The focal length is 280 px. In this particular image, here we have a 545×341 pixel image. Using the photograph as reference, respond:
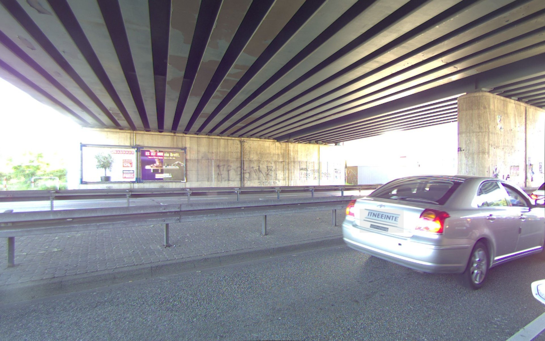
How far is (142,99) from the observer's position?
14837 mm

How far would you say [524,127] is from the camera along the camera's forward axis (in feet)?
46.7

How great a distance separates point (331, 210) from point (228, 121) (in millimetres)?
15685

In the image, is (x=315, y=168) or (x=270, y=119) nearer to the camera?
(x=270, y=119)

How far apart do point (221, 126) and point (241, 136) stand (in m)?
4.72

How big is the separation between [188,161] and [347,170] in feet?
72.7

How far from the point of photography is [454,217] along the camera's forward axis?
3.43 meters

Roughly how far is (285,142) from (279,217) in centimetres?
2293

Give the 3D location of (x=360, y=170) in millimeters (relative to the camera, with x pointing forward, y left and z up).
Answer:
(36843, -11259, 304)

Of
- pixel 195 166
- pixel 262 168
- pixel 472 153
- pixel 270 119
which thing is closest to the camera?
pixel 472 153

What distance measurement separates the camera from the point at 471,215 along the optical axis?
3581 mm

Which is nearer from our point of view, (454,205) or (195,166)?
(454,205)

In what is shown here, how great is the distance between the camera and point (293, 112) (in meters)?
18.1

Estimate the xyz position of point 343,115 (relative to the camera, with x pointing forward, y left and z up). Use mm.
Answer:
(21862, -5406, 4271)

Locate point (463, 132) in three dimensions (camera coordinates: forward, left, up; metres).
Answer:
(12.38, -8.35, 1.70)

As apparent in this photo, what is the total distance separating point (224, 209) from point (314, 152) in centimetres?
2786

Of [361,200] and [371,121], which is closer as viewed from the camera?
[361,200]

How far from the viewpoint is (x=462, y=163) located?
1244 cm

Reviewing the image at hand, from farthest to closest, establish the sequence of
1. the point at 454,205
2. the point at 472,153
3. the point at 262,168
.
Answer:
the point at 262,168
the point at 472,153
the point at 454,205

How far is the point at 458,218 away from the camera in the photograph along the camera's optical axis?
11.3 ft

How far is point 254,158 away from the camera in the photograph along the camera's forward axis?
28.3 m

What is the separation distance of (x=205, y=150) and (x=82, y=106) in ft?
32.8

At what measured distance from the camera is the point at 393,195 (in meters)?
3.82
